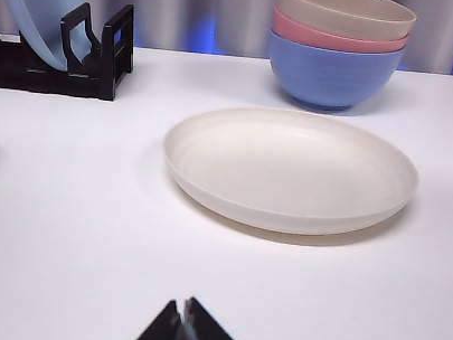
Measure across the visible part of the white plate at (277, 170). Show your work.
Physical size ≈ 19.1 cm
Edge pixels: (165, 146), (411, 195)
Apparent size = √((411 - 165)² + (195 - 146)²) = 251 px
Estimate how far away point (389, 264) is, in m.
0.335
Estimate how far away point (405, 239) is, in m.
0.362
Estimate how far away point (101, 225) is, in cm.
34.9
